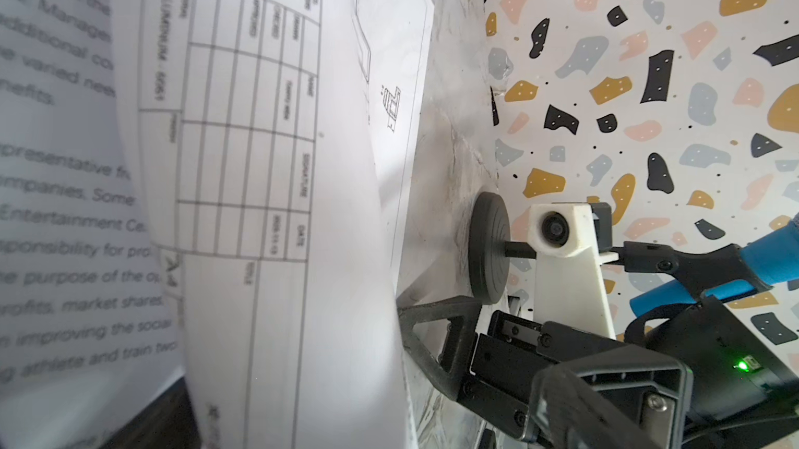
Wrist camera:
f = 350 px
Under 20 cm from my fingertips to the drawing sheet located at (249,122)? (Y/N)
Y.
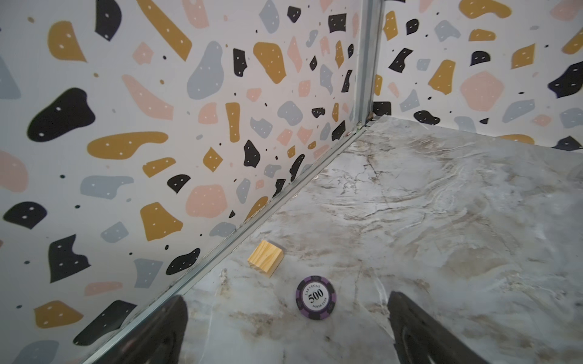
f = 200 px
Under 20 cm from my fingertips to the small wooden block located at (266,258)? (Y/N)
Y.
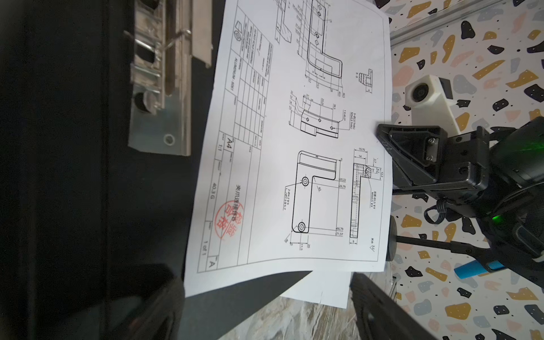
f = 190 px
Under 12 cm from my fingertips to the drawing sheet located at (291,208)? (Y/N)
Y.
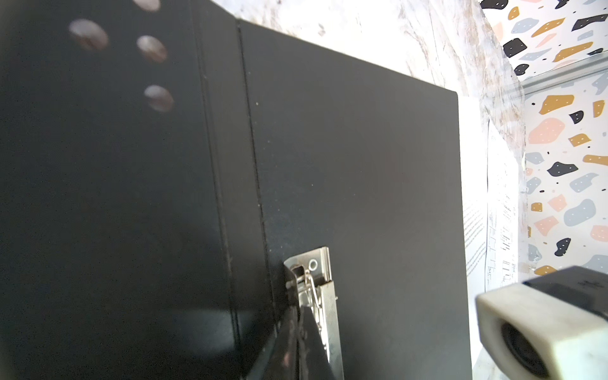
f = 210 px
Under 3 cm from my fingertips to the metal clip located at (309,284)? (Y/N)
Y.
